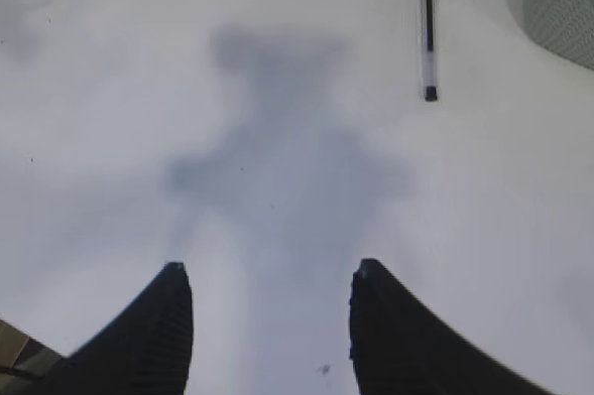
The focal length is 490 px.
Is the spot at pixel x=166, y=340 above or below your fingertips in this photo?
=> below
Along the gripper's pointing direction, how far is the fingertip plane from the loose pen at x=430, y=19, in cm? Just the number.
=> 28.3
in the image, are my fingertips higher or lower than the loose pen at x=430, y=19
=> lower
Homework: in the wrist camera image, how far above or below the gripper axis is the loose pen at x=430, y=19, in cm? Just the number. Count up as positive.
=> 2.3
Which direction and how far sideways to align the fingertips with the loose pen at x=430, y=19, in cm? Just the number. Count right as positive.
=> 12.6
